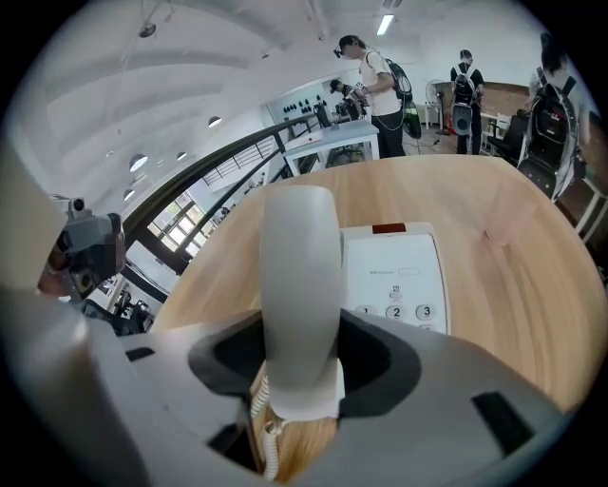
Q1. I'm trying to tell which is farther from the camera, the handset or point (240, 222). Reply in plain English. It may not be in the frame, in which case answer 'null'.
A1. It would be point (240, 222).

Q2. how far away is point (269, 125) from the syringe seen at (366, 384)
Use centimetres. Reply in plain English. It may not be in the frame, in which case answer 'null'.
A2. null

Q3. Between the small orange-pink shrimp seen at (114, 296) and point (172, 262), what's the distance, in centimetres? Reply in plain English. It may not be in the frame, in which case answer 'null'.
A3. null

